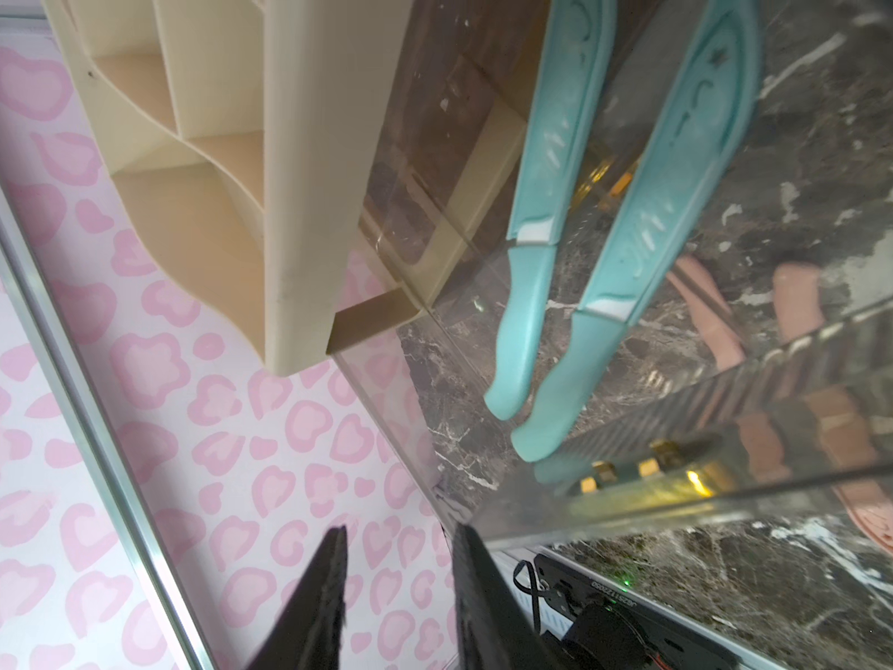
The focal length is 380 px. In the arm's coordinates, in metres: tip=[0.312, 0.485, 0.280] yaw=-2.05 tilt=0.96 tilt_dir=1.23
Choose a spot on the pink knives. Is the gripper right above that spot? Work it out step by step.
Pink knives: at (793, 301)
Spot straight below the gripper: (763, 281)
Gap right in the picture ≈ 0.017 m
Gap up in the picture ≈ -0.004 m
Picture right, in the arm's axes = (cos(yaw), sin(yaw)) = (cos(-2.05), sin(-2.05)) = (-0.461, -0.887)
Picture up, in the arm's axes = (-sin(yaw), cos(yaw)) = (0.887, -0.461)
Move = gap right · picture right + gap up · picture up = 0.017 · (-0.461, -0.887) + (-0.004) · (0.887, -0.461) = (-0.011, -0.013) m
Target = tip + move = (0.312, 0.485) + (-0.011, -0.013) = (0.301, 0.472) m
Length of the move = √((-0.011)² + (-0.013)²) = 0.017 m
Lined up (within 0.02 m)? 0.017 < 0.02, so yes
